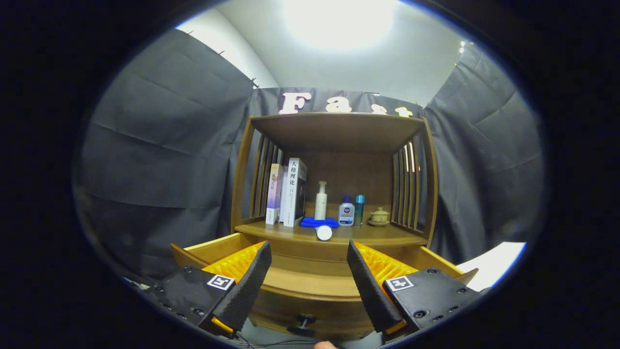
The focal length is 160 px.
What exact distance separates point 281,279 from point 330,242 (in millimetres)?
166

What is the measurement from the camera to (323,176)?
724mm

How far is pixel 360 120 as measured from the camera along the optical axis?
0.438 meters

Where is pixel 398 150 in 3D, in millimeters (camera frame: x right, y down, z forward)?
(376, -155, 623)

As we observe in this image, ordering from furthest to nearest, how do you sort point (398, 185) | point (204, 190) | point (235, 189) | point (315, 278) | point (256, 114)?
point (256, 114) → point (204, 190) → point (398, 185) → point (235, 189) → point (315, 278)

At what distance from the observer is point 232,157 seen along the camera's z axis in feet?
3.112

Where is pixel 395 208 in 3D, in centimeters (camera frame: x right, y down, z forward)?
(35.2, 13.5, 61.6)

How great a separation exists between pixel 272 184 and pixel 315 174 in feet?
0.830

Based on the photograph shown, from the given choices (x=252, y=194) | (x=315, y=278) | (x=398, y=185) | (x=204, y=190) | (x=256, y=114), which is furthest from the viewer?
(x=256, y=114)

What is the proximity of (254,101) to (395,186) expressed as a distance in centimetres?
140.4

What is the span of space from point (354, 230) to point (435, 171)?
0.341 metres

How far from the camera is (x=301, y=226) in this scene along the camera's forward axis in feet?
1.725

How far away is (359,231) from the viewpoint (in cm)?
48.7

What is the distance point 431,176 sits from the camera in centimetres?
34.7

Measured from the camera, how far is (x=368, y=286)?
0.076m

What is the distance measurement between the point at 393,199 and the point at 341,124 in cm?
43.2

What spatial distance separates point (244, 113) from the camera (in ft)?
3.808

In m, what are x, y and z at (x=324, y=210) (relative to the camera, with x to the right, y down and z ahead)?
(0.040, 0.128, 0.600)

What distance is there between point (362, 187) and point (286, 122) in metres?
0.450

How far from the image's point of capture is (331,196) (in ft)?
2.305

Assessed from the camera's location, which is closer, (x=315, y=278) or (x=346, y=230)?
(x=315, y=278)

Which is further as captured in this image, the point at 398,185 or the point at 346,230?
the point at 398,185

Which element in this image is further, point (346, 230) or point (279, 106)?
point (279, 106)
